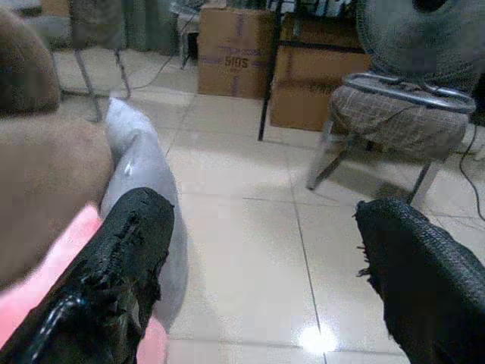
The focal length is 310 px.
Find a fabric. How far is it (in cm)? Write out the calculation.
Pixel: (420, 130)
Edge pixels: (390, 146), (401, 100)
Size in the image = sqrt((401 - 390)^2 + (146 - 100)^2) = 47 px
Physical size: about 14.3 cm
Distance from the camera = focal length * physical size / size in the image = 310 * 14.3 / 47 = 94.3 cm
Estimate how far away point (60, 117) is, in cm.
76.8
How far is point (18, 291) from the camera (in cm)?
39.7
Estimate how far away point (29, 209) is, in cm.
48.8
